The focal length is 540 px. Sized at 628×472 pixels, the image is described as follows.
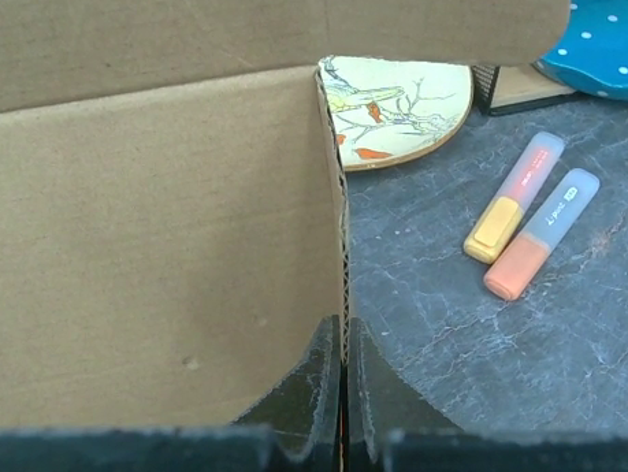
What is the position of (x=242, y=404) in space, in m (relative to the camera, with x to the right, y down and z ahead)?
(-0.024, 0.057, 0.182)

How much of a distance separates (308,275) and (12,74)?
89 millimetres

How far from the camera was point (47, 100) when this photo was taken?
13.2cm

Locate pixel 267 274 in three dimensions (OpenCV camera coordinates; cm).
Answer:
(-1.3, 1.1, 15.8)

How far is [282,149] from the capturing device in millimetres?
141

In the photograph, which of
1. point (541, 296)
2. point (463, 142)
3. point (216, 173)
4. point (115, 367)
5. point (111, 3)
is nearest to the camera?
point (111, 3)

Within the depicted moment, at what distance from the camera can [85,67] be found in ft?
0.421

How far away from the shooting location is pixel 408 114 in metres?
0.403

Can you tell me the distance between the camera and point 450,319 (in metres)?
0.321

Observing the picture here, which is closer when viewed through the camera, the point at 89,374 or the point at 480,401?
the point at 89,374

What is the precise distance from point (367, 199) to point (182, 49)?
25.8cm

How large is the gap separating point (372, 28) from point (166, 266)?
0.085 m

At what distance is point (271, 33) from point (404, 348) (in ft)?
0.749

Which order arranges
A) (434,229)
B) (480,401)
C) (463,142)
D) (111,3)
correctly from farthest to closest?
(463,142) > (434,229) > (480,401) > (111,3)

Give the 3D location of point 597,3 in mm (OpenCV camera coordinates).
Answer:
(234, -193, 430)

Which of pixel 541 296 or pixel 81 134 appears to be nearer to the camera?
pixel 81 134

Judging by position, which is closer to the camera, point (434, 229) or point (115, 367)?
point (115, 367)

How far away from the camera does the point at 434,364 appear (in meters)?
0.307

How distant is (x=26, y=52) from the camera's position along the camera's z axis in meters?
0.125

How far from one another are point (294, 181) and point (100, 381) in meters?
0.091

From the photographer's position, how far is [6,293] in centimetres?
15.4

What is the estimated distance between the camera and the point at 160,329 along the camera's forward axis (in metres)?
0.164

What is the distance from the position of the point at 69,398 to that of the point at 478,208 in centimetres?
27.8
